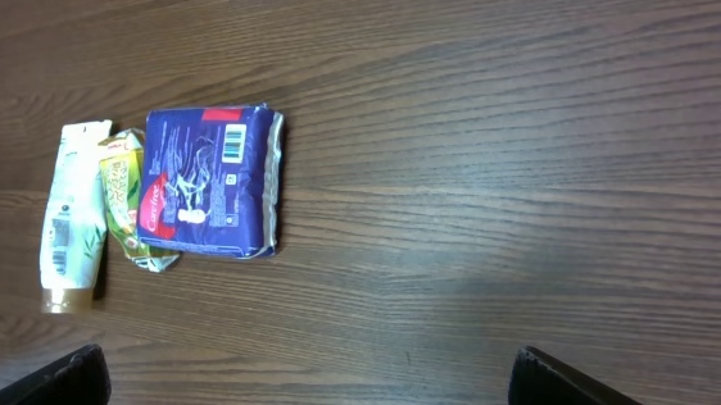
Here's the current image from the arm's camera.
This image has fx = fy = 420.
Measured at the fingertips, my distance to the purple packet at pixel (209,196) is 278 millimeters.
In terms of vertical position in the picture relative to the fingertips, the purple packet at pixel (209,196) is further up.
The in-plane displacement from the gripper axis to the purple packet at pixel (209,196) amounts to 84 millimeters left and 61 millimeters down.
